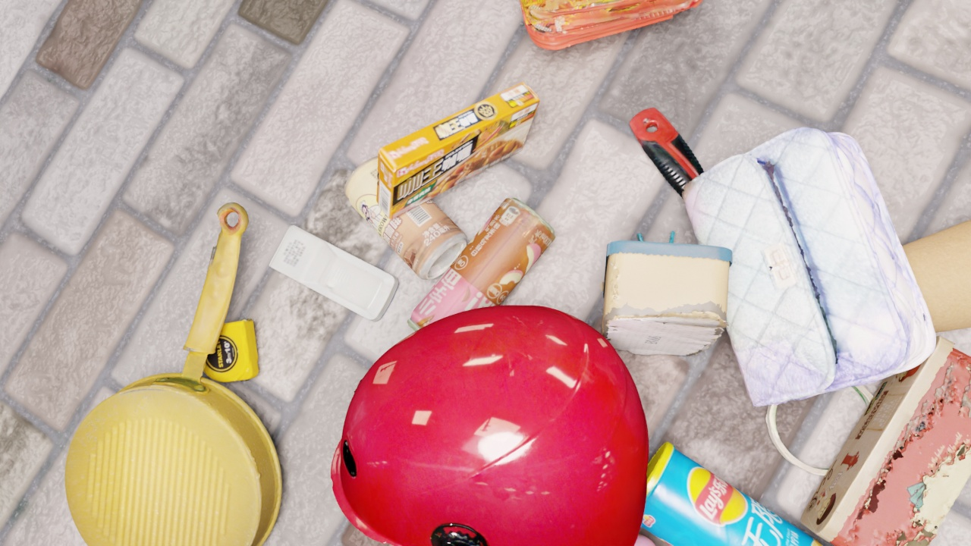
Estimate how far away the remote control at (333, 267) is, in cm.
67.1
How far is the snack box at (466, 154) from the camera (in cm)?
60.7
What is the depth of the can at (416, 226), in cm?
64.7
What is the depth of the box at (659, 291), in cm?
53.0
